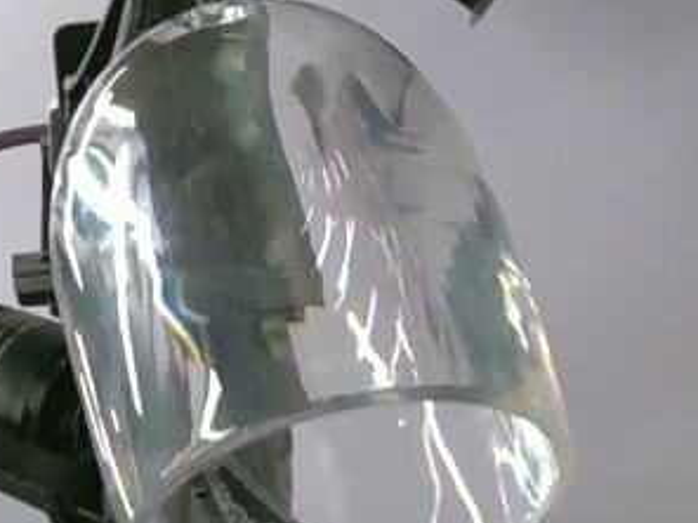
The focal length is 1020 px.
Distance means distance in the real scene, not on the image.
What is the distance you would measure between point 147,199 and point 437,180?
42mm

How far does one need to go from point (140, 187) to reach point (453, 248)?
1.79 inches

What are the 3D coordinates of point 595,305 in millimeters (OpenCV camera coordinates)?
(161, 31, 752)

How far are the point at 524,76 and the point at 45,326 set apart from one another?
1.568 feet

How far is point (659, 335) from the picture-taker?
2.468 feet

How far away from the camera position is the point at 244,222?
14.3cm

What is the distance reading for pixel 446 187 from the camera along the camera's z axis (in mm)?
154

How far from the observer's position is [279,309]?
0.448ft

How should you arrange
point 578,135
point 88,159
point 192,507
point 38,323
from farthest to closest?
point 578,135, point 38,323, point 88,159, point 192,507

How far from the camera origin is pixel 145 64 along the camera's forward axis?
0.525ft

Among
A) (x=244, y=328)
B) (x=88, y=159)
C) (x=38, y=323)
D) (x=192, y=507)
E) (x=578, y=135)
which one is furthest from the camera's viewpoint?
(x=578, y=135)

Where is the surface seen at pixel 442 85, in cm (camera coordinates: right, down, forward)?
(5.9, -12.0, 74.0)

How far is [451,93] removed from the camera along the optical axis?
0.740 meters

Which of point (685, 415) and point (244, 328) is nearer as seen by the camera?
point (244, 328)

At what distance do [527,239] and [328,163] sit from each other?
61.3cm

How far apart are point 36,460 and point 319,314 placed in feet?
0.710

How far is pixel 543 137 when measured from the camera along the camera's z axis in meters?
0.740

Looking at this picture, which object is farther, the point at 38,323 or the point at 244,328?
the point at 38,323

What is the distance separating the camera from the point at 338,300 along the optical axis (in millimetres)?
137

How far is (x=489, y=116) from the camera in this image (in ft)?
2.429

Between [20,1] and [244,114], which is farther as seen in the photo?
[20,1]

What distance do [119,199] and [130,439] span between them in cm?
3.6

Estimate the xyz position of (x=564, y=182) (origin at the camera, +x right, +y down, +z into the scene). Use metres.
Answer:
(0.139, -0.052, 0.744)
